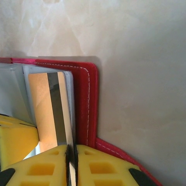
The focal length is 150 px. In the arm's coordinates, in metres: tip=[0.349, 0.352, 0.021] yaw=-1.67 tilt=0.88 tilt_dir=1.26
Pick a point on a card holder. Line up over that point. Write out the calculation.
Card holder: pixel (87, 93)
Where the gripper would land: (73, 151)
Gap right in the picture: about 0.006 m
Gap up in the picture: about 0.038 m
Picture right, in the arm's axes = (cos(yaw), sin(yaw)) = (cos(-1.67), sin(-1.67)) = (-0.099, -0.995)
Picture up, in the arm's axes = (-sin(yaw), cos(yaw)) = (0.995, -0.099)
Move = gap right * picture right + gap up * picture up = 0.006 * (-0.099, -0.995) + 0.038 * (0.995, -0.099) = (0.037, -0.010) m
Goal = tip + move = (0.349, 0.352) + (0.037, -0.010) = (0.386, 0.342) m
Distance to move = sqrt(0.037^2 + (-0.010)^2) = 0.038 m
Lined up already (within 0.02 m)? 0.038 >= 0.02, so no
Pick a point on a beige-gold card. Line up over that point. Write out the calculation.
Beige-gold card: pixel (44, 108)
Where the gripper would land: (73, 151)
Gap right in the picture: about -0.032 m
Gap up in the picture: about 0.019 m
Picture right, in the arm's axes = (cos(yaw), sin(yaw)) = (cos(-1.67), sin(-1.67)) = (-0.099, -0.995)
Picture up, in the arm's axes = (-sin(yaw), cos(yaw)) = (0.995, -0.099)
Move = gap right * picture right + gap up * picture up = -0.032 * (-0.099, -0.995) + 0.019 * (0.995, -0.099) = (0.022, 0.030) m
Goal = tip + move = (0.349, 0.352) + (0.022, 0.030) = (0.371, 0.382) m
Distance to move = sqrt(0.022^2 + 0.030^2) = 0.037 m
Lined up already (within 0.02 m)? 0.037 >= 0.02, so no
